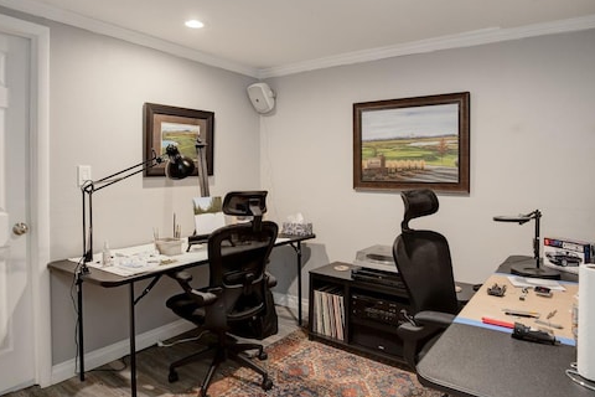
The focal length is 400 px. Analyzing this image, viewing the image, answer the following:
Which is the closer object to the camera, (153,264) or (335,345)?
(153,264)

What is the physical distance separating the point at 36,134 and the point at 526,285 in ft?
9.69

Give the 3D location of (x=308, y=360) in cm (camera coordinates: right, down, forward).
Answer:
(8, 115, 297)

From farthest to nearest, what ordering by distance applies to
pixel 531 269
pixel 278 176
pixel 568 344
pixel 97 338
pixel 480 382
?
pixel 278 176
pixel 97 338
pixel 531 269
pixel 568 344
pixel 480 382

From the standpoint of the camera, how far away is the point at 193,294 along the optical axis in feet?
7.84

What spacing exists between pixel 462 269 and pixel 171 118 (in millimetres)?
2571

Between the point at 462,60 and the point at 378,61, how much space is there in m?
0.69

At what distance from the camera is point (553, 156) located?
273 cm

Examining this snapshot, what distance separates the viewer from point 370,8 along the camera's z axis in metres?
2.45

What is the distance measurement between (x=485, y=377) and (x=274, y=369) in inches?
74.2

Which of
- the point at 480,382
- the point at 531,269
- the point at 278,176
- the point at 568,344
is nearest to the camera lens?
the point at 480,382

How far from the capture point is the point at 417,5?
95.0 inches

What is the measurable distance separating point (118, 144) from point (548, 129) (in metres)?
3.03

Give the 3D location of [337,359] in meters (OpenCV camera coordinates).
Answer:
(0.29, 1.15, 3.00)

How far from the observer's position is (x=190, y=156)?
339 cm

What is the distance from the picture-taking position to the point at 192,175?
343 centimetres

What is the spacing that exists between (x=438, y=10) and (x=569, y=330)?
193cm

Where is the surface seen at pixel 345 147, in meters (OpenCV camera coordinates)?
(0.43, -0.47, 3.63)

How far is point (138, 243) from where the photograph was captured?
311 cm

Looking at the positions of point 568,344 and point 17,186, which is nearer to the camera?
point 568,344

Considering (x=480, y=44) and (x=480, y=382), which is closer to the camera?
(x=480, y=382)

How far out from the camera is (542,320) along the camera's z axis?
165cm

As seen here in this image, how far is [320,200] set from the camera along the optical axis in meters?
3.80
